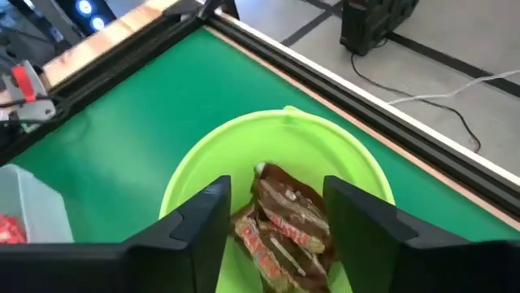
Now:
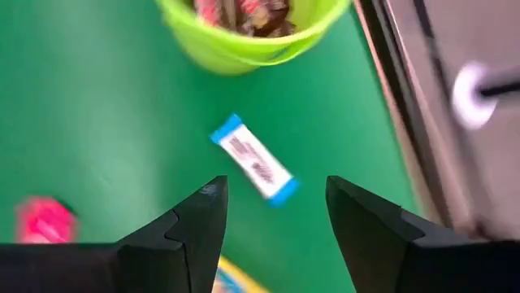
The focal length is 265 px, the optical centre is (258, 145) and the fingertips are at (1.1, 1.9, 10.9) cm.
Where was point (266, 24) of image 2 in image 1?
[323, 249]
